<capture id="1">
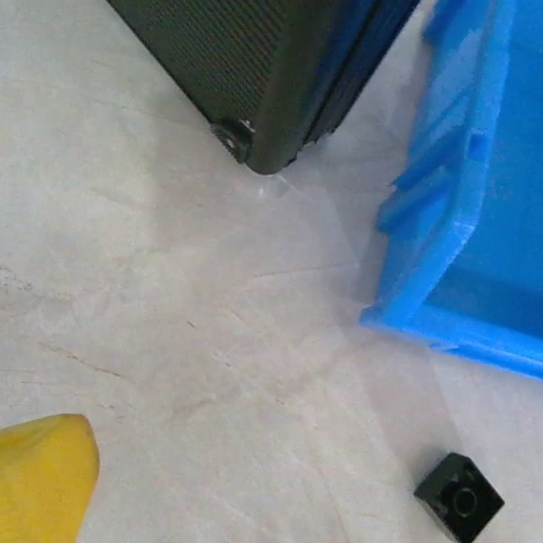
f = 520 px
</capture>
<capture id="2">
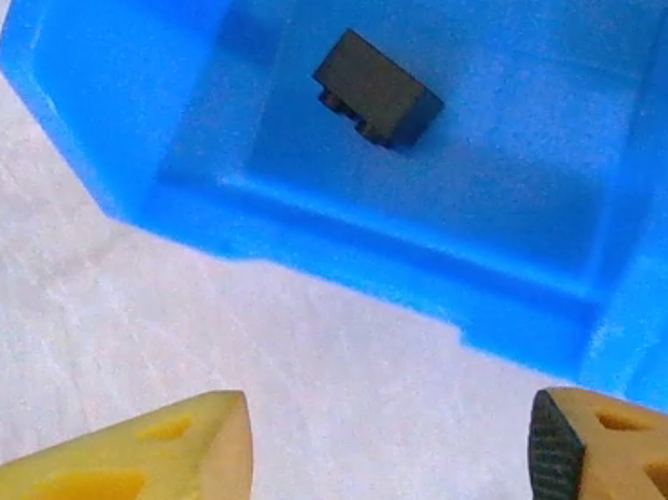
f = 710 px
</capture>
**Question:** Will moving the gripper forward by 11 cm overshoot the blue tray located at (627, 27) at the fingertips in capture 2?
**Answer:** No.

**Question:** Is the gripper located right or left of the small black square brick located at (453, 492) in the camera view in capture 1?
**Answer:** Left.

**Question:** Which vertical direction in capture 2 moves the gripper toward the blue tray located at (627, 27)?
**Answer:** Up.

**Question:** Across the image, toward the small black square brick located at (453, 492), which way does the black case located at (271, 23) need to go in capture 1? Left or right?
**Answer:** Right.

